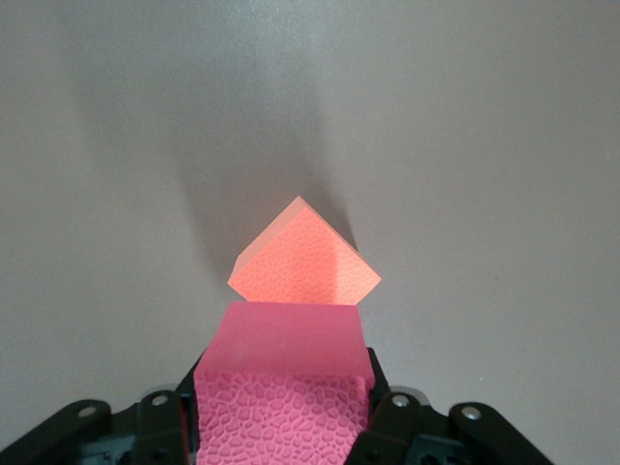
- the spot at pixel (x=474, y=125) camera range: 0.26 m
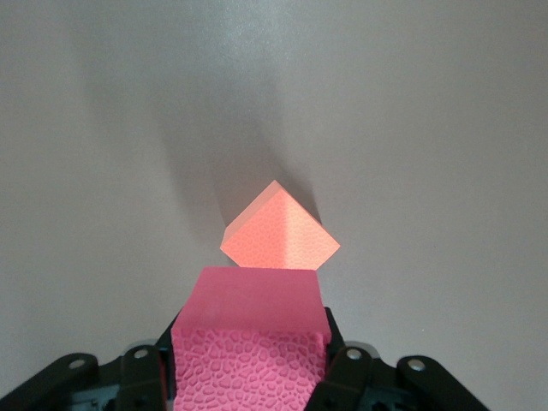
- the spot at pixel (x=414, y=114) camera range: 0.28 m
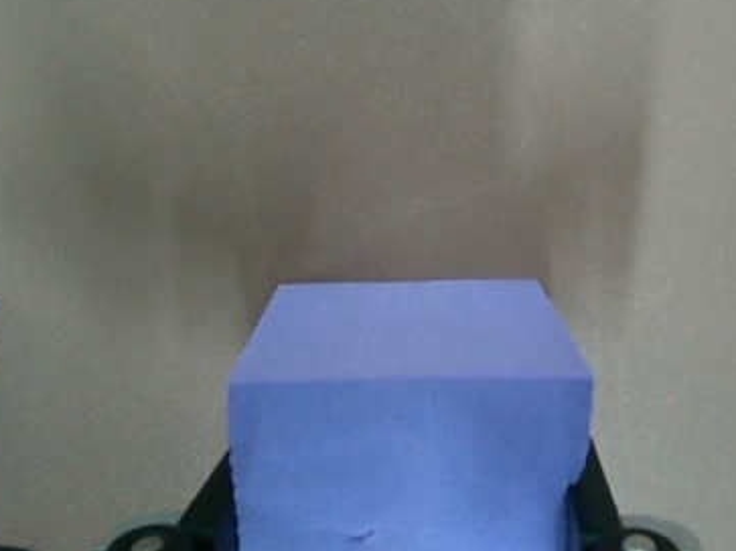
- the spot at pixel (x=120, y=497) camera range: 0.20 m
